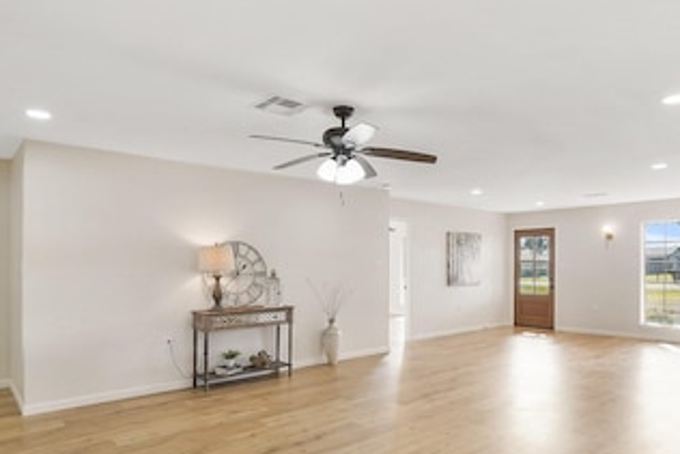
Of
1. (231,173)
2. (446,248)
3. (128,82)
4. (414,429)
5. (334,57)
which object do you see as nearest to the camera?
(334,57)

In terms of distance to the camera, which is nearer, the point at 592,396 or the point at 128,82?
the point at 128,82

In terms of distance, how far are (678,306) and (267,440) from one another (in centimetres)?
749

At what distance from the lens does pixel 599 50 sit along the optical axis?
2531 millimetres

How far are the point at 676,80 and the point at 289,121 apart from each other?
2.66m

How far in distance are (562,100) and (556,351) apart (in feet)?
16.7

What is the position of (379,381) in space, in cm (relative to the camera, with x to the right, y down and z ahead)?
(50, 180, 564)

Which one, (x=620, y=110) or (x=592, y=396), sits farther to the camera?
(x=592, y=396)

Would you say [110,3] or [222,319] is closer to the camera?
[110,3]

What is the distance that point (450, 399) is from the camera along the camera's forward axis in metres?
4.85

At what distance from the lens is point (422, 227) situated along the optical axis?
896cm

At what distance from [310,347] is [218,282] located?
163 cm

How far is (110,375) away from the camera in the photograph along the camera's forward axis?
5.16 metres

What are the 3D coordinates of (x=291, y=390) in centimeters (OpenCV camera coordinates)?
(-47, 176, 533)

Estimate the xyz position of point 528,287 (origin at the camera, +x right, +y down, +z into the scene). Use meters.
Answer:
(3.99, 1.28, 10.01)

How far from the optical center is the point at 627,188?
22.5 ft

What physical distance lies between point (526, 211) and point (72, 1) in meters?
9.27

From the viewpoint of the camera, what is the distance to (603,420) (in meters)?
4.03

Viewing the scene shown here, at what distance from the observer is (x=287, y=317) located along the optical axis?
6145mm

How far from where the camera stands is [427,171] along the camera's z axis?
5.94 metres

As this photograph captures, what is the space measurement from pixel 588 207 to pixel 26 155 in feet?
28.1

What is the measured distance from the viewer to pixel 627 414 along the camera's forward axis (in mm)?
4172

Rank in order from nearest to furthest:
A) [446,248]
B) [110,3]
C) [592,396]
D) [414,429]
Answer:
[110,3] < [414,429] < [592,396] < [446,248]
